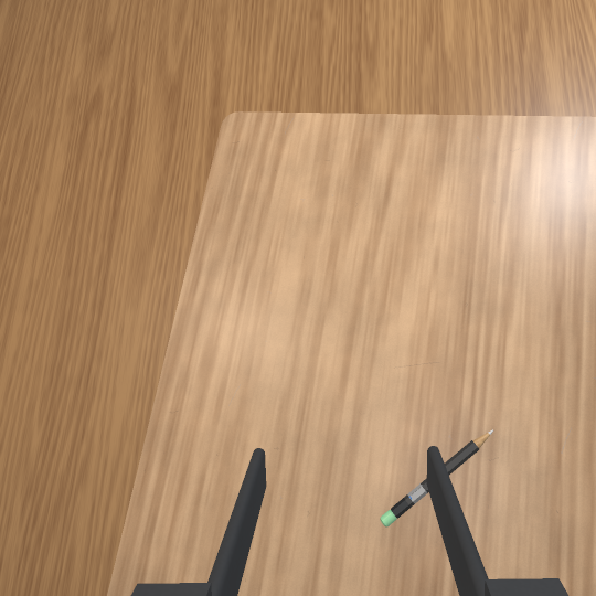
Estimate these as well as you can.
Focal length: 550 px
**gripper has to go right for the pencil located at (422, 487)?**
Yes.

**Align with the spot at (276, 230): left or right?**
left

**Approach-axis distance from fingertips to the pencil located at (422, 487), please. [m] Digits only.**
0.164

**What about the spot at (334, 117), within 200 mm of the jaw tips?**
No.

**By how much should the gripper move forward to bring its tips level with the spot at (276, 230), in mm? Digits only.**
275

